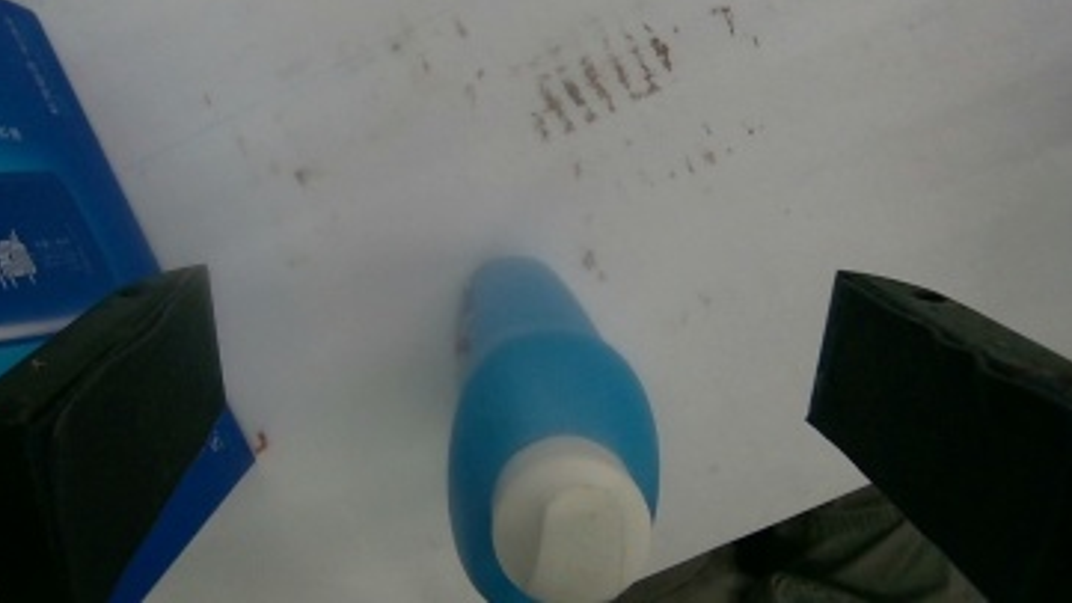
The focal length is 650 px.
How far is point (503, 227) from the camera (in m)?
0.314
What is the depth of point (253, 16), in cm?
30.7
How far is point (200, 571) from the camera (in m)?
0.335
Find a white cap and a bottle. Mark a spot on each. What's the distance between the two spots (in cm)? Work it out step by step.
White cap: pixel (568, 503), depth ≈ 12.5 cm
Bottle: pixel (556, 435), depth ≈ 13.9 cm
Difference in the image plane ≈ 0.9 cm
Depth difference = 13.9 - 12.5 = 1.4 cm
Distance = √(difference in the image plane² + depth difference²) = √(0.9² + 1.4²) = 1.7 cm
